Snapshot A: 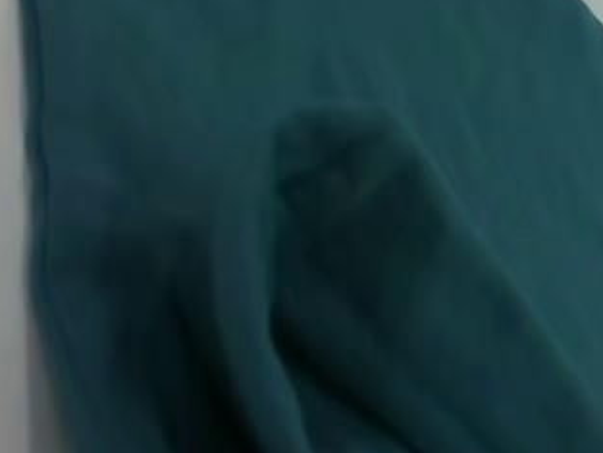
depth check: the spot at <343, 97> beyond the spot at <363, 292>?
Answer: yep
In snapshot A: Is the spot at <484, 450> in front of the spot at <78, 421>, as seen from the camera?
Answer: nope
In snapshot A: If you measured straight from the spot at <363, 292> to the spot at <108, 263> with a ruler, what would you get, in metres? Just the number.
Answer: 0.065
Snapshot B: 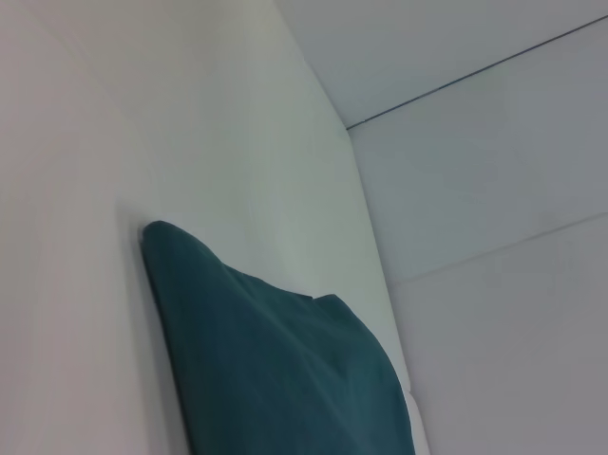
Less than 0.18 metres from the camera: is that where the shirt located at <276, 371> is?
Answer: nope
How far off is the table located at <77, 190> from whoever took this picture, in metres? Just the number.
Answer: 0.291
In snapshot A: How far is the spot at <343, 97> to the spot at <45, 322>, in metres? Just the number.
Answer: 0.158
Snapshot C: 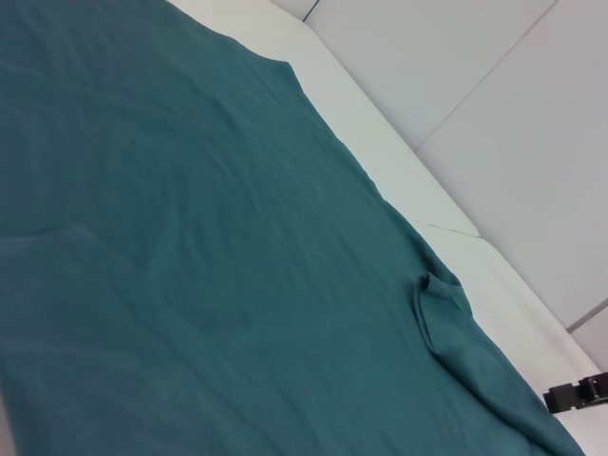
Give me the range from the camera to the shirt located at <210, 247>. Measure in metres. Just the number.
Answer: 0.376
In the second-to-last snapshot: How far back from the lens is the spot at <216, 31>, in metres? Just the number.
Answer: 0.607
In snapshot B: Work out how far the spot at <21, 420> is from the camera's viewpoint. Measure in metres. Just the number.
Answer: 0.211
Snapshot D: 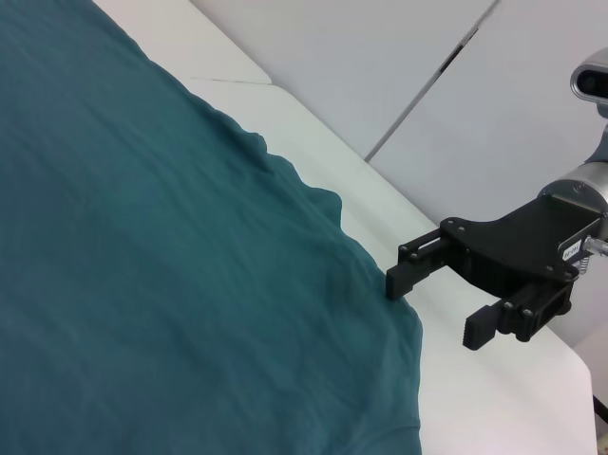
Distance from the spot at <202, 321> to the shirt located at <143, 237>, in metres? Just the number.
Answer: 0.072
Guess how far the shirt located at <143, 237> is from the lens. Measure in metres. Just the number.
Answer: 0.380
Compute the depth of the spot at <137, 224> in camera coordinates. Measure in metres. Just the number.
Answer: 0.386
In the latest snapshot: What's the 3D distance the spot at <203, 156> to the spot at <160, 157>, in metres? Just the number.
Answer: 0.055
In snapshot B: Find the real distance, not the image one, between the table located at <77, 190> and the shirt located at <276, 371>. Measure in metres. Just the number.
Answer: 0.139
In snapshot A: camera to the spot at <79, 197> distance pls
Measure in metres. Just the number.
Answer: 0.258
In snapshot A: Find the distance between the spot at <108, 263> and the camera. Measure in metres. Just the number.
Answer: 0.253
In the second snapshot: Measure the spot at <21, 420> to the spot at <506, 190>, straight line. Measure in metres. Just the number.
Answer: 0.938
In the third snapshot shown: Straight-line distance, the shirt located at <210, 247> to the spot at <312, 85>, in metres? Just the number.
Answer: 0.527
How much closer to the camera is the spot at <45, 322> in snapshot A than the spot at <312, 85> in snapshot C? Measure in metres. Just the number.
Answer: 0.608
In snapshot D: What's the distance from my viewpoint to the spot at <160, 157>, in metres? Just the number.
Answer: 0.471
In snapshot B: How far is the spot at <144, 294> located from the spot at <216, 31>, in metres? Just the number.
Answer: 0.383
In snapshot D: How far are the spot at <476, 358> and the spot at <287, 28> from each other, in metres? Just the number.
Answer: 0.540
